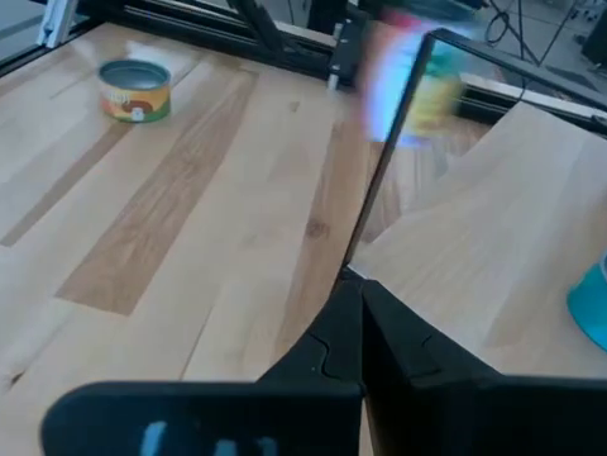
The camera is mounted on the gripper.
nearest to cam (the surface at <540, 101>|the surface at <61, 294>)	The surface at <61, 294>.
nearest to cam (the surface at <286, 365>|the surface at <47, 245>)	The surface at <286, 365>.
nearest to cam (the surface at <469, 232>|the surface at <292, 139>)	The surface at <469, 232>.
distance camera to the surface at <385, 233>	270 millimetres.
